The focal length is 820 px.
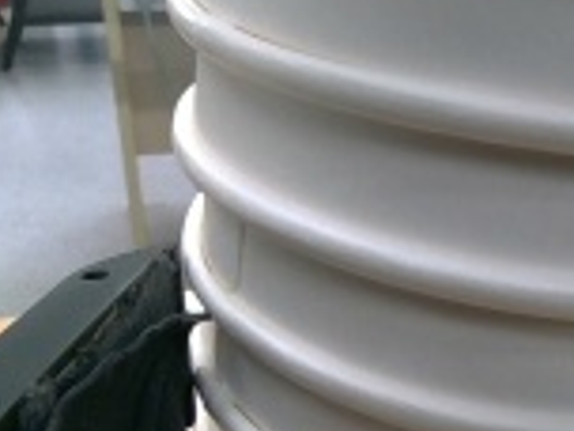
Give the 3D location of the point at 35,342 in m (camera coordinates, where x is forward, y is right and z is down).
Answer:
(0.081, -0.023, 0.012)

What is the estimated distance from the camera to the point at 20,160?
8.412 feet

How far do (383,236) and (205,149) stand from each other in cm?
2.2

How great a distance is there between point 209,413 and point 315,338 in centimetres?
2.2

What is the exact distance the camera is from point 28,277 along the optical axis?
1.899 meters

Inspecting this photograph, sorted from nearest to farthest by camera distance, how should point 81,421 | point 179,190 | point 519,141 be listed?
1. point 519,141
2. point 81,421
3. point 179,190

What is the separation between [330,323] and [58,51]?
12.644 feet

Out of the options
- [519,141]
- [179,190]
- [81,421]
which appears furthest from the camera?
[179,190]

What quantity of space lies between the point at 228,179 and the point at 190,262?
0.015m

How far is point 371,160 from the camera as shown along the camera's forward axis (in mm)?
61

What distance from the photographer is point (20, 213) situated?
222.4 cm

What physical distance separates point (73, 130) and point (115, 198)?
61.1 cm

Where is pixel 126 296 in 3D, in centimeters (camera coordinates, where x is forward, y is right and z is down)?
(9.2, -1.7, 0.9)

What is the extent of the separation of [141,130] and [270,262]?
5.100 ft

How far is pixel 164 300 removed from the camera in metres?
0.098

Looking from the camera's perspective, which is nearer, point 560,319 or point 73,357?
point 560,319

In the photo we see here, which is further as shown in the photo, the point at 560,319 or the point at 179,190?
the point at 179,190

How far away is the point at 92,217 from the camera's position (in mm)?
2181

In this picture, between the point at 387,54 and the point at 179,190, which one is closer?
the point at 387,54

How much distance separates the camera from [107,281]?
94 millimetres

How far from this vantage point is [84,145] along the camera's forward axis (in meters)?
2.669

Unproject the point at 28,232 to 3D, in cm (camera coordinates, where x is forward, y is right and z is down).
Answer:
(211.4, -60.3, 4.5)

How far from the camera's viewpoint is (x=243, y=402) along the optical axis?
0.080 meters
